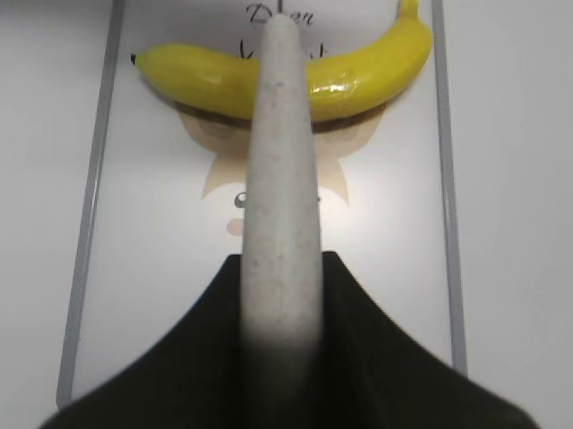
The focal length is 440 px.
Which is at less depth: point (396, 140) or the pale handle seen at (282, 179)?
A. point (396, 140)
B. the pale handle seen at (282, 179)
B

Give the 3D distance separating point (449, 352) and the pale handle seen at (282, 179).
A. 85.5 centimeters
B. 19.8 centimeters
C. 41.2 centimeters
B

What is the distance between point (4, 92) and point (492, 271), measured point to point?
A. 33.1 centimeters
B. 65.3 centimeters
A

